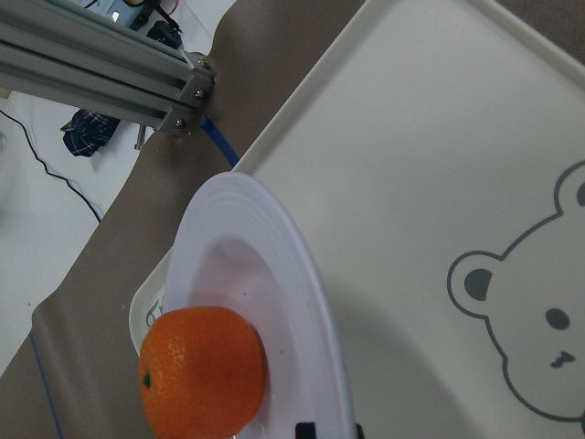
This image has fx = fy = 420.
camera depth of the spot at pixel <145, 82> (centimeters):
32.9
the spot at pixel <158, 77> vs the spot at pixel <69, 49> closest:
spot at pixel <69, 49>
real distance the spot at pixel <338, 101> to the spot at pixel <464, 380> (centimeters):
18.7
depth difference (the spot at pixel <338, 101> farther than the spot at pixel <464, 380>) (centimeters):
6.0
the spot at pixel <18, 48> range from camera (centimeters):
26.2
